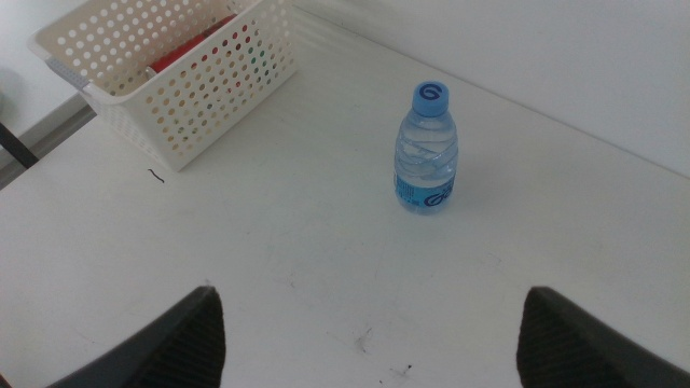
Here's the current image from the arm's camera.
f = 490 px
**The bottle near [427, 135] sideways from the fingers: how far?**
Right: 7.0 centimetres.

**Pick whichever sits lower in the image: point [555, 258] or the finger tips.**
The finger tips.

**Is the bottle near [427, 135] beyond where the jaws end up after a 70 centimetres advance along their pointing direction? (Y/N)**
N.

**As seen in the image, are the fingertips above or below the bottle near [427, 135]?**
Below.

